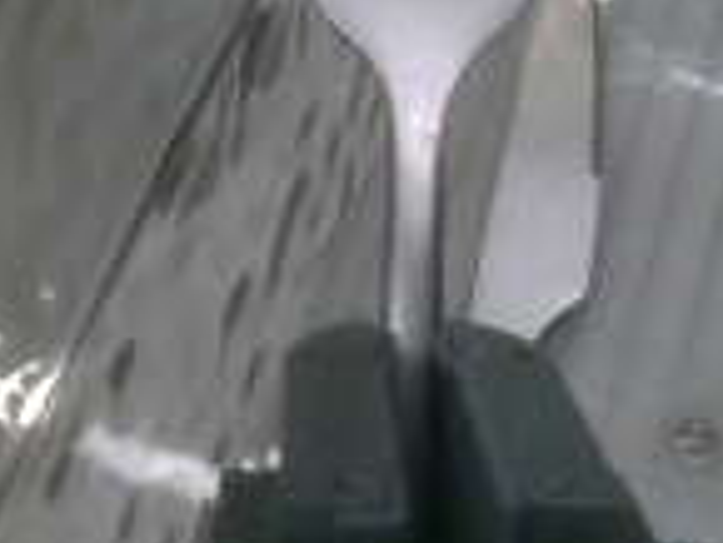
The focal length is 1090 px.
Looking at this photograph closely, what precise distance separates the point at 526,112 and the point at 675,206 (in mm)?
37

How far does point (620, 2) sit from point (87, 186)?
12.1cm

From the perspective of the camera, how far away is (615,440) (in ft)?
0.631

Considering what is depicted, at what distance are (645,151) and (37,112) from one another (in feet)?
0.387

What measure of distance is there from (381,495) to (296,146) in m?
0.121

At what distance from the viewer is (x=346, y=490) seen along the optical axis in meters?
0.067

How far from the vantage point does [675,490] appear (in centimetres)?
18.7

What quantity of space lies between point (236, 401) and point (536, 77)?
9.6 centimetres

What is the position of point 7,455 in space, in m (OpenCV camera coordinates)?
(-0.066, 0.035, 0.198)

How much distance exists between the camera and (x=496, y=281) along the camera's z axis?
0.210m

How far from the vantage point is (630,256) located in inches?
8.28

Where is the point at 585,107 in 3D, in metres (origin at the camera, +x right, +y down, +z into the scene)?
(0.046, -0.033, 0.228)

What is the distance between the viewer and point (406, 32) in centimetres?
9.4

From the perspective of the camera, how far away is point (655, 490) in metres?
0.187

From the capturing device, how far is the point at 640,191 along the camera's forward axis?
0.712 ft

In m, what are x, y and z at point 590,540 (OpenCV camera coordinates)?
(0.015, 0.017, 0.070)

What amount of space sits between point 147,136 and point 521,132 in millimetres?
76

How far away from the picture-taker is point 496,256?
21.2cm
